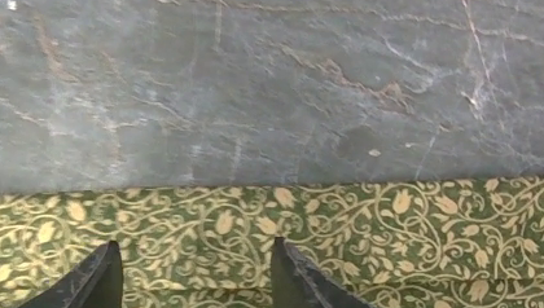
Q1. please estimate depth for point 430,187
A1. Approx. 201 mm

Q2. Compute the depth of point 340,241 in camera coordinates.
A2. Approx. 197 mm

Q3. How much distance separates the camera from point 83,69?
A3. Approx. 206 mm

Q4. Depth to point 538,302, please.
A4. Approx. 196 mm

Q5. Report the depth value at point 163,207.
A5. Approx. 194 mm

